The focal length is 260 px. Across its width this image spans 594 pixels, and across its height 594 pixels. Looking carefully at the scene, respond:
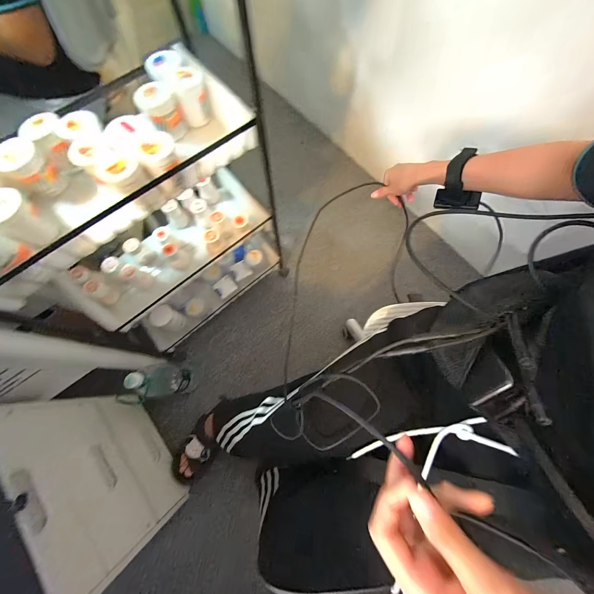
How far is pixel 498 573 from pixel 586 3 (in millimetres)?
1094

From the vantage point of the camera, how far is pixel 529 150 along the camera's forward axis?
0.346 m

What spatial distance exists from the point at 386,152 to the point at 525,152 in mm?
792

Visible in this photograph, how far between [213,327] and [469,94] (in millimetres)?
1086

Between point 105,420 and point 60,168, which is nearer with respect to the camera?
point 60,168

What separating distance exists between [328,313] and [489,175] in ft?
2.172

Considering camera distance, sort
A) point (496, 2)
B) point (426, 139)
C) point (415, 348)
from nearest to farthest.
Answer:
point (415, 348) < point (496, 2) < point (426, 139)

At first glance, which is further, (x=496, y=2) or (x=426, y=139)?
(x=426, y=139)

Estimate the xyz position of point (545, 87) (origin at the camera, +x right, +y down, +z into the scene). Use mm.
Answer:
(702, -593, 741)

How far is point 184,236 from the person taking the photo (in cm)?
69.2

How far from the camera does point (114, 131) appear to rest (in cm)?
39.3

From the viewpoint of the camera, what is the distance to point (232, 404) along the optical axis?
2.791ft

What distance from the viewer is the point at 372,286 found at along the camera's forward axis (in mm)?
989

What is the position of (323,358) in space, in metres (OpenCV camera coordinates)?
(0.094, 0.219, 0.927)

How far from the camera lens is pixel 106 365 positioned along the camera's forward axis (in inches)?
24.47

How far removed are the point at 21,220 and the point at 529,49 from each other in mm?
1149

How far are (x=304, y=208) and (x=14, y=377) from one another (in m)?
1.003

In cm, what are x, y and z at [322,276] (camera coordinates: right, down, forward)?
(10.0, -7.8, 101.8)

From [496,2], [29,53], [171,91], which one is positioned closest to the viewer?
[171,91]

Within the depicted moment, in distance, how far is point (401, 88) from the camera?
866 millimetres

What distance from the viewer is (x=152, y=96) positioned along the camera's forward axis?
42.1 cm

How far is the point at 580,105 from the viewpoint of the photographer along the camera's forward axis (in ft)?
2.534

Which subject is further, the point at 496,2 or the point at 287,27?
the point at 287,27
